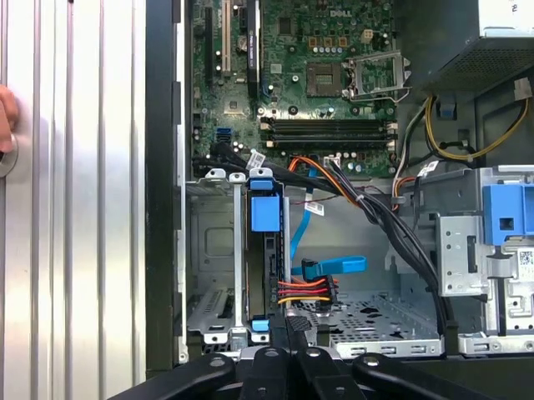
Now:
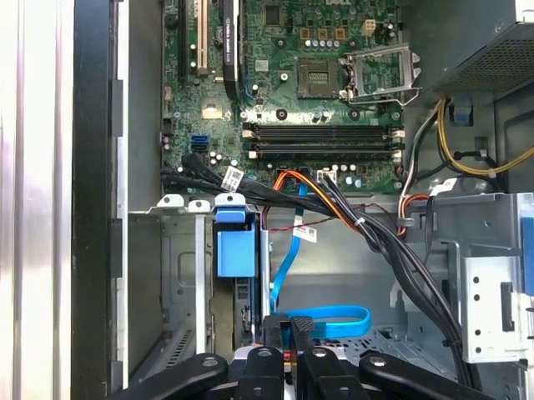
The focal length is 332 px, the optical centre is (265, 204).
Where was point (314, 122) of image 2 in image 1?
[320, 116]
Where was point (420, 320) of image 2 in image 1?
[410, 281]
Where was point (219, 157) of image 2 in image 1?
[240, 146]
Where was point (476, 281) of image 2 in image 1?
[448, 234]
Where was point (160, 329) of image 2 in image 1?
[191, 292]
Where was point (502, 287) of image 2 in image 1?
[468, 240]
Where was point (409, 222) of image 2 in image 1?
[401, 199]
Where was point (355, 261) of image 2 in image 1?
[355, 236]
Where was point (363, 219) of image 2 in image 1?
[362, 196]
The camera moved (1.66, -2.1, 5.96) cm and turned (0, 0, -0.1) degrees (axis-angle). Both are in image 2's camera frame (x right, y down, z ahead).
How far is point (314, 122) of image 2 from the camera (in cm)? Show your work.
Same point in image 1: (320, 116)
Lens distortion: small
Without the rotation = (320, 116) rotated by (0, 0, 0.1) degrees = (320, 116)
Shift in x = 320 − 314 = 6 px, too small to triangulate
Estimated depth ≈ 33.7 cm
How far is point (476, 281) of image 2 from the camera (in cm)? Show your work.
Same point in image 1: (448, 234)
Lens distortion: small
Without the rotation = (448, 234) rotated by (0, 0, 0.1) degrees = (448, 234)
Shift in y = 234 − 281 = -47 px
Pixels from centre = 234 − 204 = 30 px
Depth = (focal length × move down − pixels from centre × move ahead) / shift = (332 × (-2.1) − 30 × 5.96) / (-47) = (-697.2 − 178.8) / (-47) = -876 / (-47) = 18.6 cm
